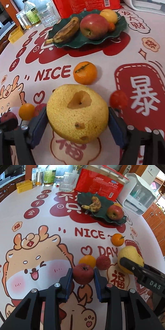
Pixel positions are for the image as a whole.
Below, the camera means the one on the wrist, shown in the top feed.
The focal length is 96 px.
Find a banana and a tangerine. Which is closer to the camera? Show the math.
Banana: pixel (66, 30), depth ≈ 21.8 cm
Tangerine: pixel (85, 72), depth ≈ 14.1 cm
Compare the depths: 14.1 < 21.8
Closer: tangerine
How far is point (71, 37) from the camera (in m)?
0.233
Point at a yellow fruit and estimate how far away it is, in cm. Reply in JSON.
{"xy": [108, 16], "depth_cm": 19.9}
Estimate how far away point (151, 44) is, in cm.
16.8
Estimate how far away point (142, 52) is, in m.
0.165
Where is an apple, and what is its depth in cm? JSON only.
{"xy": [94, 26], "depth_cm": 17.1}
